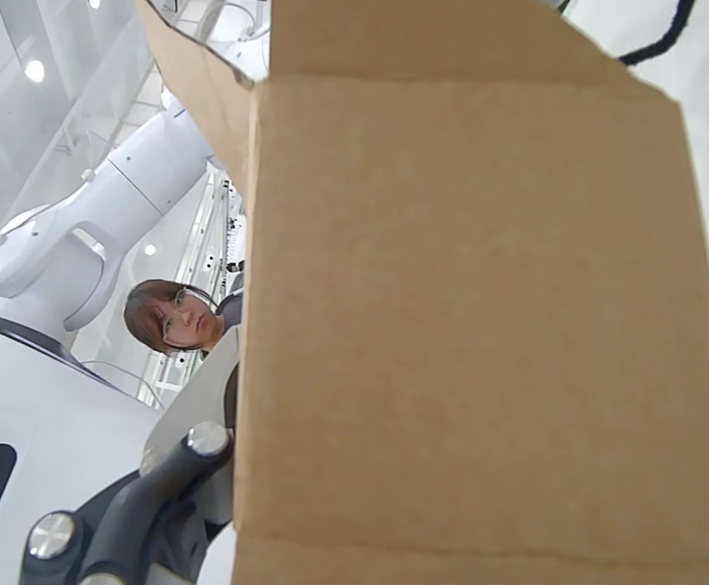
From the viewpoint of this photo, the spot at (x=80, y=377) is 34.2 centimetres away.
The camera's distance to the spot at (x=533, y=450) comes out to 5.8 centimetres.
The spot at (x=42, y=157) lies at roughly 388.2 centimetres from the camera.
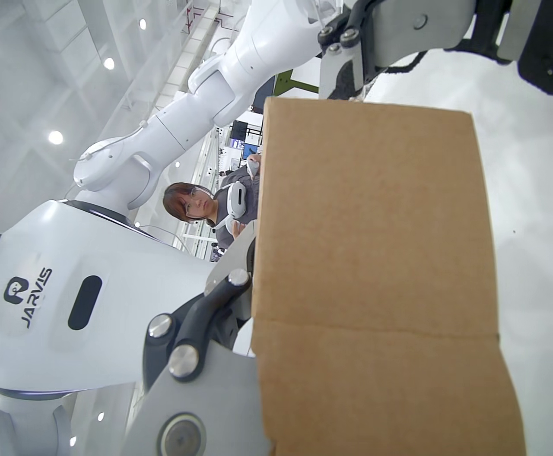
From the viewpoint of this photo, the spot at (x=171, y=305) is 32.2 centimetres away.
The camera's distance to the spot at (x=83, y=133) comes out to 352.0 centimetres.
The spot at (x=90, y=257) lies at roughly 27.4 centimetres from the camera.
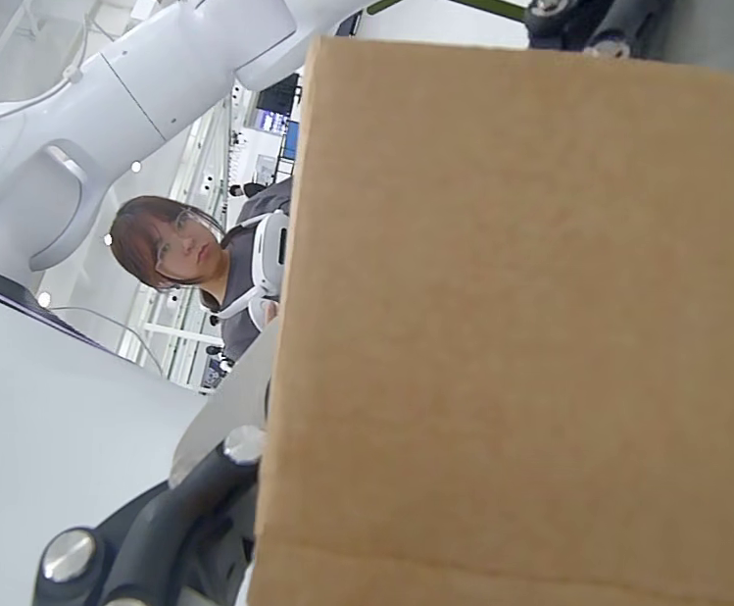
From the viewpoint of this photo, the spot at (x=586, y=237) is 6.6 centimetres away.
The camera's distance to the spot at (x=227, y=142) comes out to 510.6 centimetres.
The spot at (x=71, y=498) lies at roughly 28.2 centimetres from the camera.
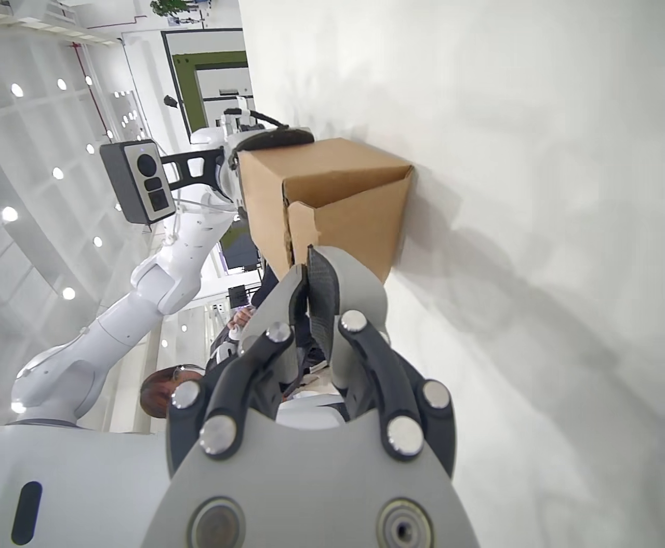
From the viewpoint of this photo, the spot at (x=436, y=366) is 16.5 centimetres away.
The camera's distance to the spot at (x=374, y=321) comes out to 9.1 centimetres.
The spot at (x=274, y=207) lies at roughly 13.9 centimetres from the camera.
